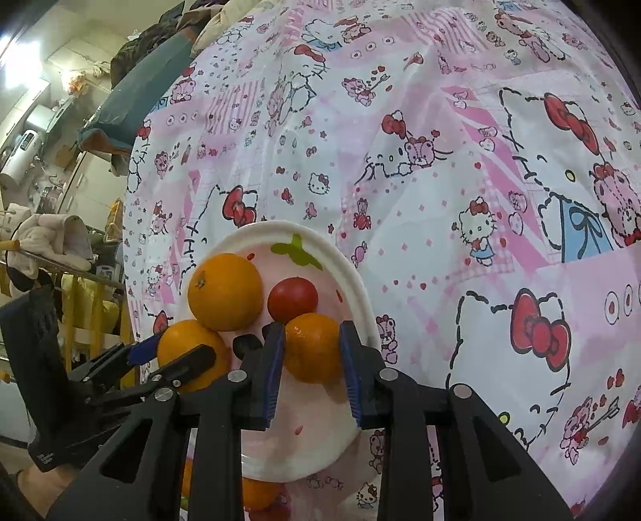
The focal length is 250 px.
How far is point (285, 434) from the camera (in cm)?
15.0
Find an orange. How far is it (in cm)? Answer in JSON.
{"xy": [225, 286], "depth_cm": 16.4}
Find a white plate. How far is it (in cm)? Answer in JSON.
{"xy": [277, 455], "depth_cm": 13.6}
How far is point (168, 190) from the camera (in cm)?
29.8
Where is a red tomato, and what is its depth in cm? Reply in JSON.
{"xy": [292, 297], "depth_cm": 15.7}
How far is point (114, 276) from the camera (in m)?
1.610
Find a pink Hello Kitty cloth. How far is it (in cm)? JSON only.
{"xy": [461, 145], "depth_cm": 13.0}
